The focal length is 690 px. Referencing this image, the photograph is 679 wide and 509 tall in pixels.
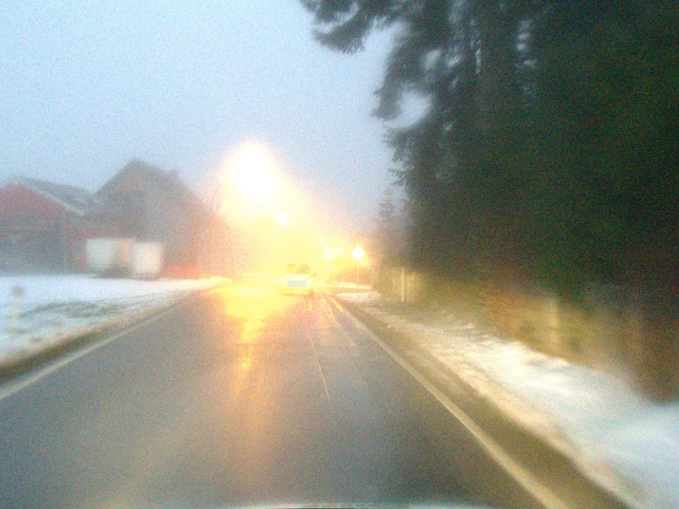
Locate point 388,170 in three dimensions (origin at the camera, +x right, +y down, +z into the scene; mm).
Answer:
(1503, -2438, 20848)

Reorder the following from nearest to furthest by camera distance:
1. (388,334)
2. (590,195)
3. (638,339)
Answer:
(638,339) < (590,195) < (388,334)

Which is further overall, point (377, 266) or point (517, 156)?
point (377, 266)

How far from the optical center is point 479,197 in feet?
44.1

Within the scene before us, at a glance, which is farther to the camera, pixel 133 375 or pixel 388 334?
pixel 388 334

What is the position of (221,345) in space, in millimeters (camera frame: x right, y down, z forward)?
(-1929, 1420, 11177)

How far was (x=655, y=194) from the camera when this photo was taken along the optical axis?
721 centimetres

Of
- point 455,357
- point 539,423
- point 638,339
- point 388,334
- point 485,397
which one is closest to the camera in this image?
point 539,423

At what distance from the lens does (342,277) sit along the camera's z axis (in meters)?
32.1

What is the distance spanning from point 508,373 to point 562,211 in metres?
2.09

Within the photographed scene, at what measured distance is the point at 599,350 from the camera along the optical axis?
8.10 metres

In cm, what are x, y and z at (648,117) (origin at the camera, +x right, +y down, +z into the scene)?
(306, -129, 687)

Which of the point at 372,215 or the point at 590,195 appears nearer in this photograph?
the point at 590,195

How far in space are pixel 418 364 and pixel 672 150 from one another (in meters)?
4.32

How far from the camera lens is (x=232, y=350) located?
10545mm

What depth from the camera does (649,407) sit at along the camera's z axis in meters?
6.26

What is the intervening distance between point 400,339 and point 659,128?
6639 millimetres

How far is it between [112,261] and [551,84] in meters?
41.2

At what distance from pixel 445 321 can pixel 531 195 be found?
5.90m

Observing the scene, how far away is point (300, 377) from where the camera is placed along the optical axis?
27.5 ft

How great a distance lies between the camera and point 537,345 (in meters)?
10.1

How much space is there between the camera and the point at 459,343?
11.6m

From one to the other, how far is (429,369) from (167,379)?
351 centimetres
